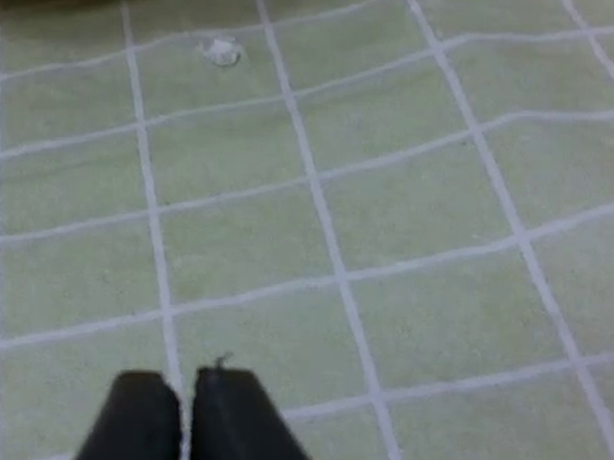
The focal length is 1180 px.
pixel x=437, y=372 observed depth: 29.8 centimeters.
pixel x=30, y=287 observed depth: 32.8 centimeters.
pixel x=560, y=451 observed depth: 28.0 centimeters.
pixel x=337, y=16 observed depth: 40.3 centimeters.
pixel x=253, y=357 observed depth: 30.5 centimeters.
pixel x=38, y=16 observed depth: 42.2 centimeters.
